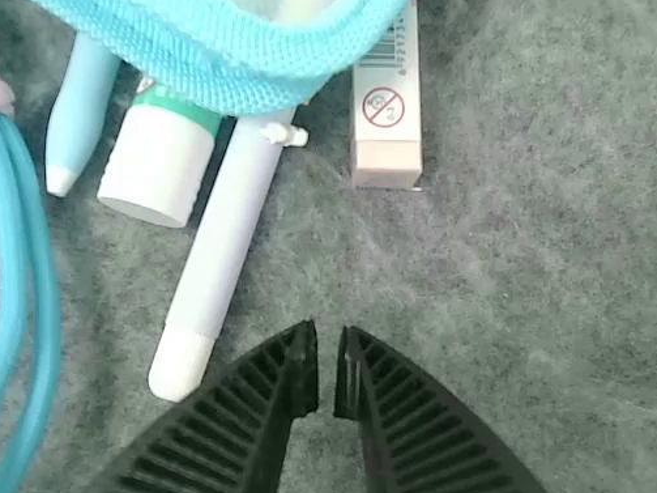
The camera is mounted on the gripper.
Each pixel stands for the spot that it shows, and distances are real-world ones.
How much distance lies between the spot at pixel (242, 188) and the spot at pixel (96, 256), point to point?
4.3 centimeters or so.
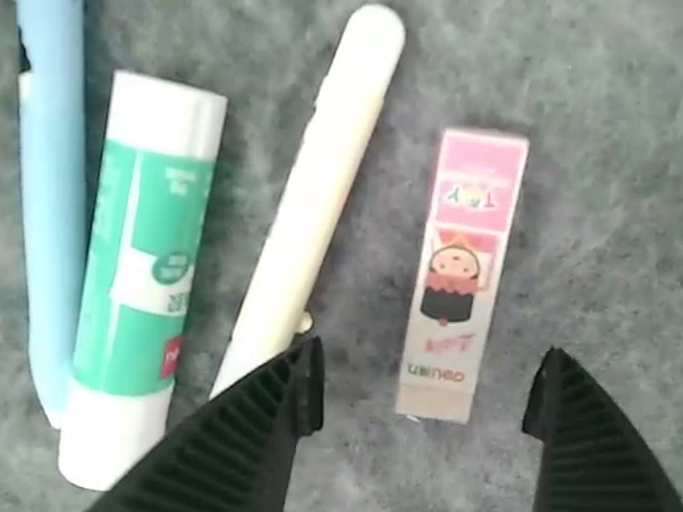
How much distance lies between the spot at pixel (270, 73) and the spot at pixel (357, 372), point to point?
6.7 centimeters or so.
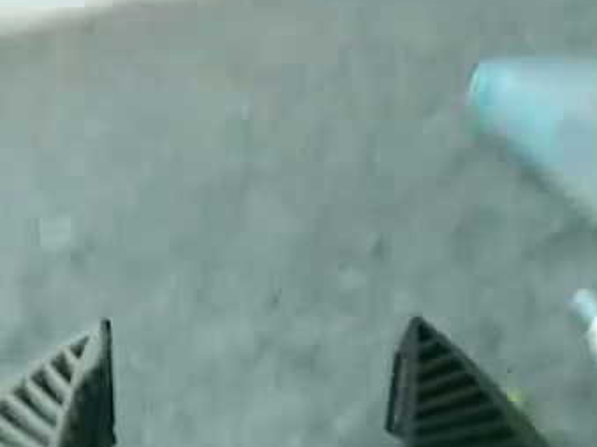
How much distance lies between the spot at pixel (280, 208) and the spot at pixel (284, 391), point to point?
7.1 centimeters or so.
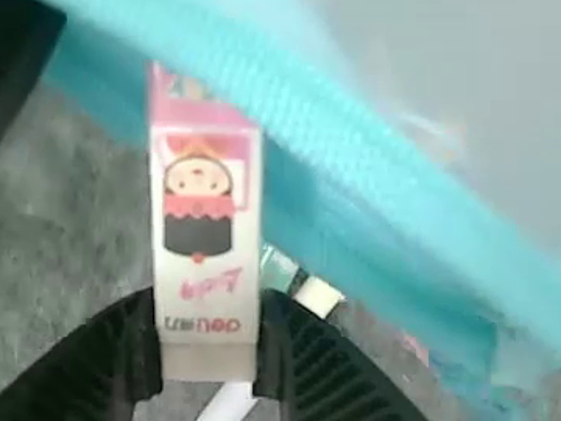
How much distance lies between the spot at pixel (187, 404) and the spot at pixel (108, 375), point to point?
14.3 centimeters or so.
